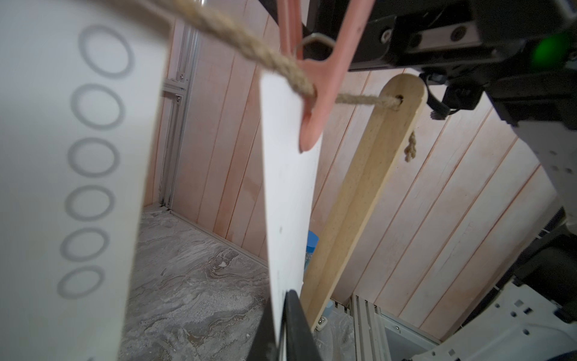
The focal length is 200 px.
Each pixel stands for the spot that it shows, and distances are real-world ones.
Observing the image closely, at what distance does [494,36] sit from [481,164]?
1.909 feet

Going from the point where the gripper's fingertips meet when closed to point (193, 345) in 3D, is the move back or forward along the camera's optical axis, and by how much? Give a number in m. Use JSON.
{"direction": "forward", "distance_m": 0.281}

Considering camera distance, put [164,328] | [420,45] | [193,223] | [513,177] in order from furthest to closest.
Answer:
[193,223], [513,177], [164,328], [420,45]

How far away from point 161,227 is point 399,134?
679mm

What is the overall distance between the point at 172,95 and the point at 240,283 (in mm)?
551

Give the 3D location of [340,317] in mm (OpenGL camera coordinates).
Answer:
(156, -341, -554)

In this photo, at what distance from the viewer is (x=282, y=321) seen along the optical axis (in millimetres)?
78

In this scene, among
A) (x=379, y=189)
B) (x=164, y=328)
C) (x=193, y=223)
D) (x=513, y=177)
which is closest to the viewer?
(x=379, y=189)

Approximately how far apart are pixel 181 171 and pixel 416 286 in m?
0.822

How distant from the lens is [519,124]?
0.642 ft

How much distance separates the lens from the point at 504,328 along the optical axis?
266 millimetres

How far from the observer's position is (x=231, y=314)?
0.456 m

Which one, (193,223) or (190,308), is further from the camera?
(193,223)

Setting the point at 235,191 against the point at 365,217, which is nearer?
the point at 365,217

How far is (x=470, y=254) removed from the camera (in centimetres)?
54.0

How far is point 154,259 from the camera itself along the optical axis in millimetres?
509

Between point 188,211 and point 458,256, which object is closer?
point 458,256

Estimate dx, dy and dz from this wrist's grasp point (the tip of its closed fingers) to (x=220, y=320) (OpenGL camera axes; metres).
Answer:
(-0.135, -0.223, -0.338)

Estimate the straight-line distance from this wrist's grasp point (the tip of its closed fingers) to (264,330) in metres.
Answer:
0.026

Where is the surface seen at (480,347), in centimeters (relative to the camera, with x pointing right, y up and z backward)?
(27.3, -21.1, -27.8)

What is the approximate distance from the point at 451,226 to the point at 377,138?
0.576 metres

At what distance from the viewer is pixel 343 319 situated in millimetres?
553

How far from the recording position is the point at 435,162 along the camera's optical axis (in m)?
0.516

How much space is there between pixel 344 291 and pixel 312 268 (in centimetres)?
57.9

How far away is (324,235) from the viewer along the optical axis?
16.7cm

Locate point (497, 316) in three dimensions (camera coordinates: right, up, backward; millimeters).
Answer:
(294, -169, -276)

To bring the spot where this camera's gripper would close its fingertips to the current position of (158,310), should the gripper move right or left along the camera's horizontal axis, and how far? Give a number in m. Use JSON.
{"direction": "left", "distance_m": 0.253}
